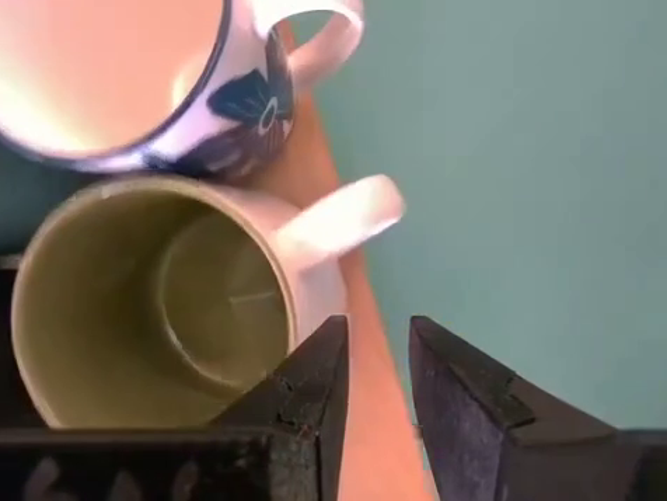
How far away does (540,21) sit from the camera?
0.33 meters

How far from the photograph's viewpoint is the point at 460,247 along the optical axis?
0.35 meters

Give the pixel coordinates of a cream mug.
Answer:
[152,329]

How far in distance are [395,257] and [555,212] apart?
0.403 ft

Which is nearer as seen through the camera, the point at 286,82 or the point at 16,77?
the point at 16,77

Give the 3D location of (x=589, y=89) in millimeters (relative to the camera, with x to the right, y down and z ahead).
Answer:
(186, -117, 327)

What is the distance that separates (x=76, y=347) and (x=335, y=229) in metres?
0.11

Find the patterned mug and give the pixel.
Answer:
(109,69)

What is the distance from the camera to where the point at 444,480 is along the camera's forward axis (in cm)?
7.7

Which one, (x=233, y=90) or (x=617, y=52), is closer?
(x=233, y=90)

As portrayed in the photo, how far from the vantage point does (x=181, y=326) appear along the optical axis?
20.3 centimetres

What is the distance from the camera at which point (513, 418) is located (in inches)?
2.35

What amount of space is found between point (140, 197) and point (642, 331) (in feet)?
1.14

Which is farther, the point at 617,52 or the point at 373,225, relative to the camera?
the point at 617,52

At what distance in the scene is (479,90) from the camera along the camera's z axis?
1.115 ft

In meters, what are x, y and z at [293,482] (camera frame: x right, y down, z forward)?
(-0.003, 0.019, 0.037)

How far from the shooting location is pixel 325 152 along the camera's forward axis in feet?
0.72

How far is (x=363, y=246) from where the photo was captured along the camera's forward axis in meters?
0.36

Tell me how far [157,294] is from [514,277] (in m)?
0.26
